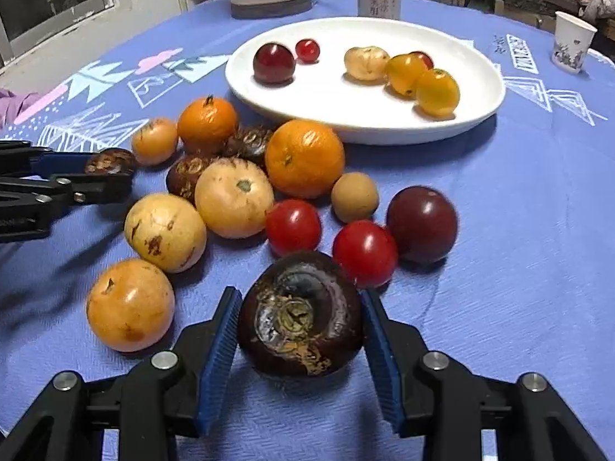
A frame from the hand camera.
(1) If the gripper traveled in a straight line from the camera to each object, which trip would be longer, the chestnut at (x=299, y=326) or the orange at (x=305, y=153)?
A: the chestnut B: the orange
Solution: B
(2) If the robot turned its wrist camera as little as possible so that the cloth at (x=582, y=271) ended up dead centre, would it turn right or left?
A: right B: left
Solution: A
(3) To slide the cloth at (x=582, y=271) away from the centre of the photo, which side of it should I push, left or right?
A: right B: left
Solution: B
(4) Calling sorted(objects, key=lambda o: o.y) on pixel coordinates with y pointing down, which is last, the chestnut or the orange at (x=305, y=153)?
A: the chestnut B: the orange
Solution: A
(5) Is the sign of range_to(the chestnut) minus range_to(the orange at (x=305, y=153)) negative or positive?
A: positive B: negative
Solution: B
